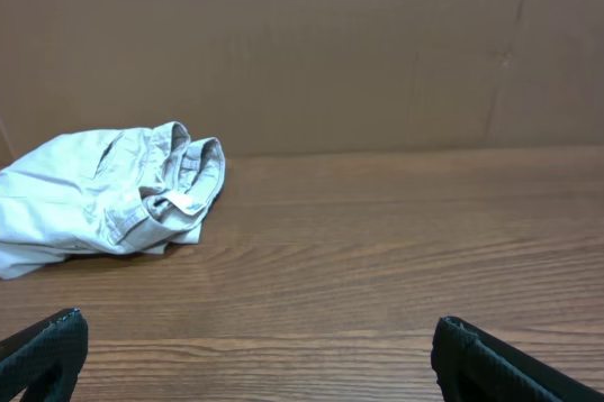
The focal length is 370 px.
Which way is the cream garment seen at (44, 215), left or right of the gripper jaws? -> I'd say left.
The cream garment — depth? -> Maybe 36.7cm.
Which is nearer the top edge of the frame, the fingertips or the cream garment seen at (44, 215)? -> The cream garment seen at (44, 215) is nearer the top of the frame than the fingertips.
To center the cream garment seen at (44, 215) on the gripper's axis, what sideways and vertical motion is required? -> Move the gripper 22.0cm to the left and 10.2cm down.
